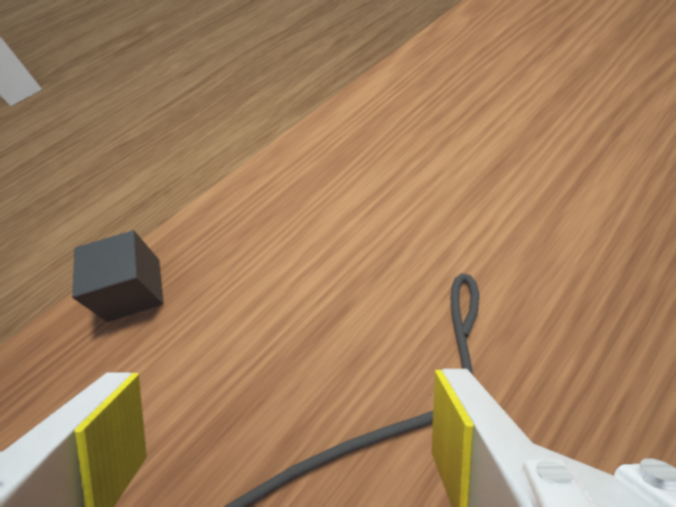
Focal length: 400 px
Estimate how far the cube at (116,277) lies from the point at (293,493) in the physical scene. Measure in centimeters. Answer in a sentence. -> The point at (293,493) and the cube at (116,277) sit about 16.3 centimetres from each other.
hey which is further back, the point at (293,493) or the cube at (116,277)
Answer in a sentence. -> For the point at (293,493) versus the cube at (116,277), the deeper object is the cube at (116,277).
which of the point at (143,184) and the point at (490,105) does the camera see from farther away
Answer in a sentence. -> Given the point at (143,184) and the point at (490,105), the farther one from the lens is the point at (143,184).
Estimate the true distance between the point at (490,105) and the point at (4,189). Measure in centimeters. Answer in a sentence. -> The straight-line distance between the point at (490,105) and the point at (4,189) is 185.3 centimetres.
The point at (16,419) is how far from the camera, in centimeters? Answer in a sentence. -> The estimated depth of the point at (16,419) from the camera is 24.3 centimetres.
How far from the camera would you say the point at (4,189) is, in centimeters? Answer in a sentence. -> Measured from the camera, the point at (4,189) is 154.1 centimetres away.
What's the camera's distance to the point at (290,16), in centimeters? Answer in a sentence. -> From the viewpoint of this photo, the point at (290,16) is 208.2 centimetres away.
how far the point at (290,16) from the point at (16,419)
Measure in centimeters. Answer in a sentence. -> Between the point at (290,16) and the point at (16,419), the distance is 227.5 centimetres.
